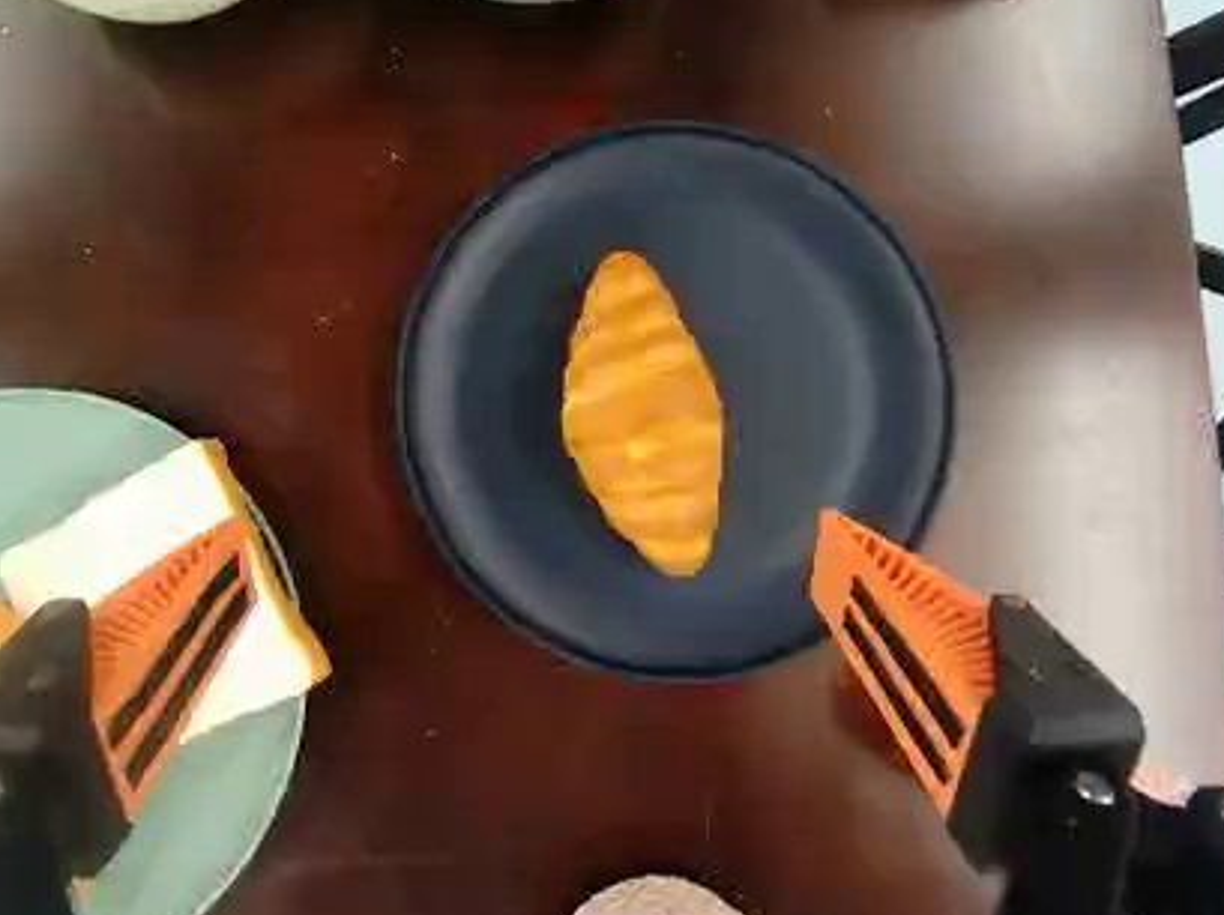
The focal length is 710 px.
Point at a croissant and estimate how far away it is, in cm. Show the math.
Pixel: (638, 390)
Edge pixels: (643, 258), (643, 554)
Span in pixels = 554 - 258 = 296 px
Physical span ≈ 13.0 cm
Distance = focal length * physical span / span in pixels = 710 * 13.0 / 296 = 31.2 cm
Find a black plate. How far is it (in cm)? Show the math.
Pixel: (806, 303)
Edge pixels: (475, 592), (863, 205)
Span in pixels = sqrt((863 - 475)^2 + (592 - 205)^2) = 548 px
Physical span ≈ 25.7 cm
Distance = focal length * physical span / span in pixels = 710 * 25.7 / 548 = 33.3 cm
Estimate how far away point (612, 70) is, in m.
0.36
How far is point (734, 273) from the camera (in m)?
0.35
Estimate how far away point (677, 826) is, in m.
0.33
